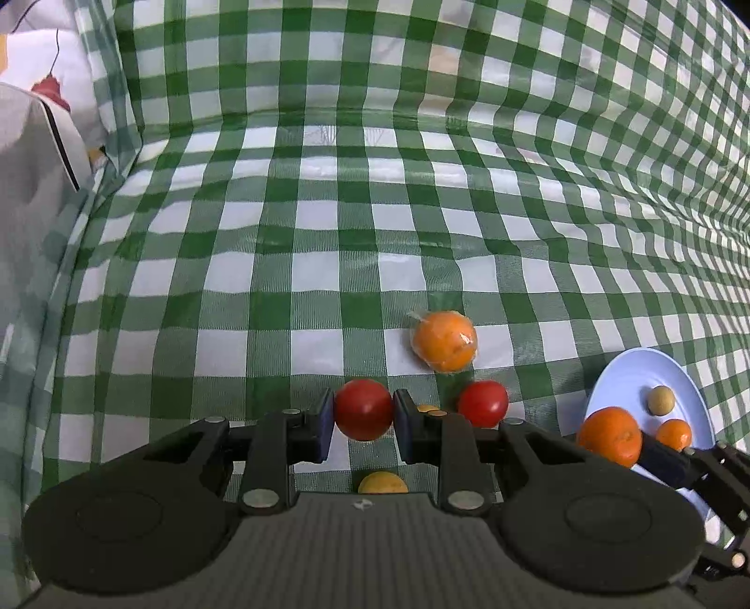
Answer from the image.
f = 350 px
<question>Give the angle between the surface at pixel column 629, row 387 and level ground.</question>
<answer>~12 deg</answer>
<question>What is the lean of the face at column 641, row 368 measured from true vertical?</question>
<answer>~45 deg</answer>
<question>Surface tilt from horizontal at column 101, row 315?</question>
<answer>~0 deg</answer>
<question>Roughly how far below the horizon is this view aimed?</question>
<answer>~58 deg</answer>
